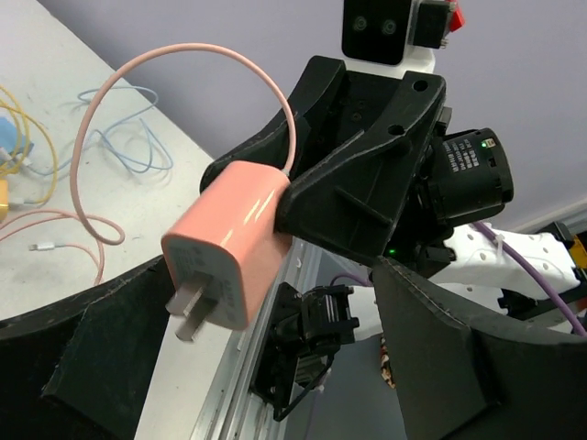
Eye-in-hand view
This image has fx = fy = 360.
A helper must lay a rope straight from the camera to one object. Which requires the shortest rope, the plug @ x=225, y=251 or the small red button @ x=457, y=22? the plug
To put the small red button @ x=457, y=22 at the image centre by sliding the object itself, should it move right or left? left
Would a gripper moving from the small red button @ x=457, y=22 to the plug need to go leftward in the frame? yes
A robot must accept the correct claim about distance to the camera. Which does it accept: the small red button @ x=457, y=22 is nearer or the plug is nearer? the plug is nearer
